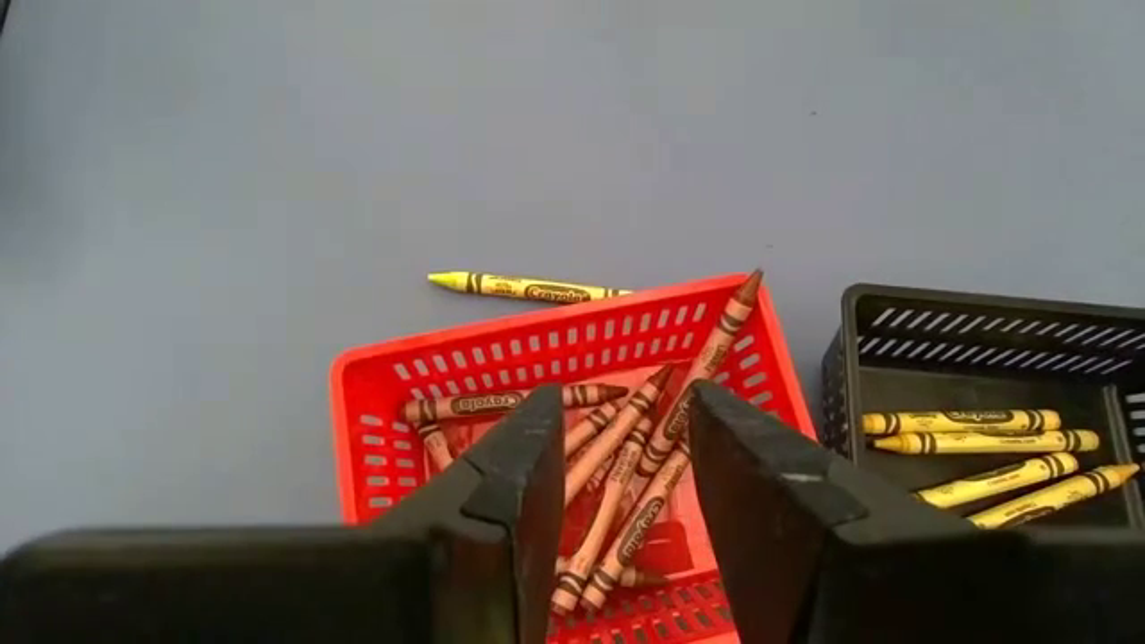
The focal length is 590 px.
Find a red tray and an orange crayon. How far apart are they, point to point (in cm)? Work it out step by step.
Red tray: at (602, 340), depth ≈ 22.2 cm
Orange crayon: at (741, 305), depth ≈ 20.2 cm
Gap across the image ≈ 4.9 cm
Depth gap = 22.2 − 20.2 = 2.0 cm
Straight-line distance = √(gap across the image² + depth gap²) = √(4.9² + 2.0²) = 5.3 cm
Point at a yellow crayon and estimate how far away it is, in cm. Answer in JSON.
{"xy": [1092, 483], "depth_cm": 23.2}
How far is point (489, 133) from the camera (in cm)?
29.2
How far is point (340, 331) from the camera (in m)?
0.26
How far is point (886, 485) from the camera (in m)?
0.07
